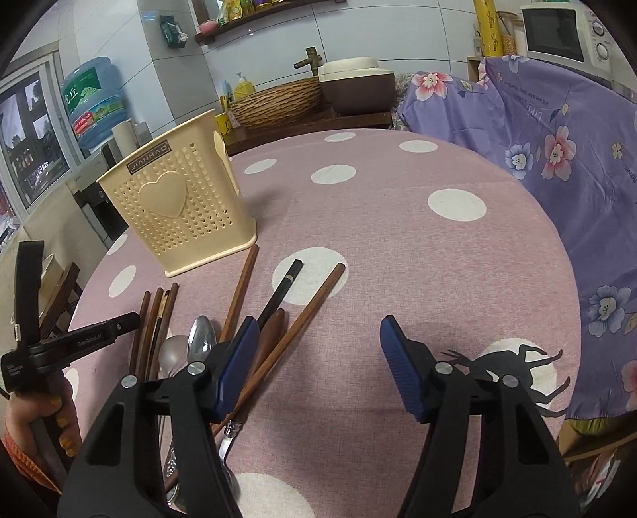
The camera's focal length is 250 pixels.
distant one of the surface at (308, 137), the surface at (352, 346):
The surface at (308, 137)
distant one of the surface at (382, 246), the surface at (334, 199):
The surface at (334, 199)
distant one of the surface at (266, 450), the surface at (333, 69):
The surface at (333, 69)
